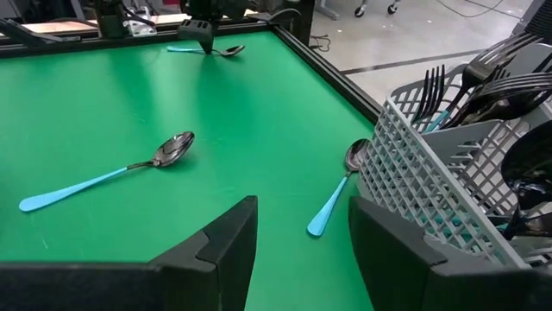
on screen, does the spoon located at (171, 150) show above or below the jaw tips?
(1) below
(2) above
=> 2
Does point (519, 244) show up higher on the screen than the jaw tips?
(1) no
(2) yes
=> 1
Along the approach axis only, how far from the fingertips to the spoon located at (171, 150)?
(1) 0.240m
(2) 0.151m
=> 1
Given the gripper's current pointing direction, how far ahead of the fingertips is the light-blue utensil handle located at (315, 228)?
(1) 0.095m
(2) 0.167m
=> 2
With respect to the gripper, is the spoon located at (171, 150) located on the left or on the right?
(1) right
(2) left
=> 2
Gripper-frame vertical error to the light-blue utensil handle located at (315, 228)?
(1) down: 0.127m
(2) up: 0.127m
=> 1
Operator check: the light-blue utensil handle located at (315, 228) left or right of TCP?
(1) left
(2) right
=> 2
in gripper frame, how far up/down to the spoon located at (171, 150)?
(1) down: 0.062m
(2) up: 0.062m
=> 1
